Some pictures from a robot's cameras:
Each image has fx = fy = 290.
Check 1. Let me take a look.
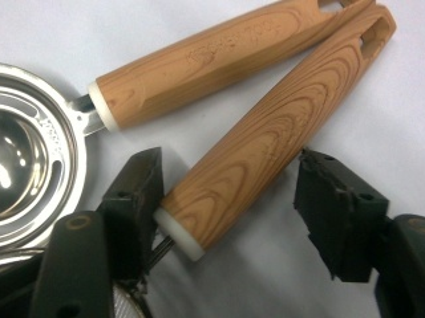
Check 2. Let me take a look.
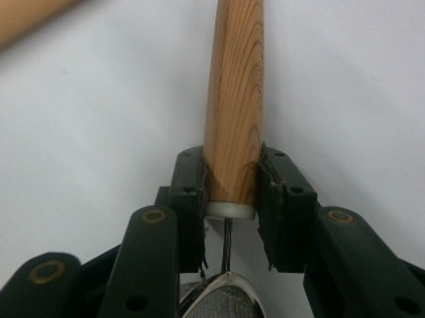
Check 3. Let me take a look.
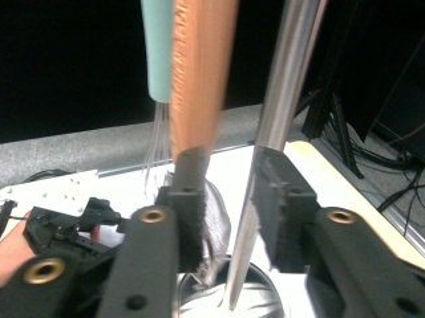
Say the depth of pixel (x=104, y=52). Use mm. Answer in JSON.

{"result_mm": 1119}

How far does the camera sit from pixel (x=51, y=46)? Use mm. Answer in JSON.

{"result_mm": 1037}

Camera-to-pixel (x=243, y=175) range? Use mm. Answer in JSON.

{"result_mm": 523}

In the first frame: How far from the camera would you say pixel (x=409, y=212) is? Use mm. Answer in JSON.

{"result_mm": 111}

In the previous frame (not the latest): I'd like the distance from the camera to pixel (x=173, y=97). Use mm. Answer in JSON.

{"result_mm": 125}

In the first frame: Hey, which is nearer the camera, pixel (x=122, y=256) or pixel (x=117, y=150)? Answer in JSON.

{"result": "pixel (x=122, y=256)"}

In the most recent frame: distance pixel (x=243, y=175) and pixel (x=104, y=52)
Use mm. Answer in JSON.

{"result_mm": 891}

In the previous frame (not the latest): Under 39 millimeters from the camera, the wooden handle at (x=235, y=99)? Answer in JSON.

{"result": false}

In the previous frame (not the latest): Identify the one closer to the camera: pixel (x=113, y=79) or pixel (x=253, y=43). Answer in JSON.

{"result": "pixel (x=253, y=43)"}

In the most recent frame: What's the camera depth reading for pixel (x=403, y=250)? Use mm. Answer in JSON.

{"result_mm": 445}

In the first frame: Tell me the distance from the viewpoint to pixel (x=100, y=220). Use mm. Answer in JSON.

{"result_mm": 64}

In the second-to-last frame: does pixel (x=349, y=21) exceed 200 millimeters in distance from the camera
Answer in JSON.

{"result": false}

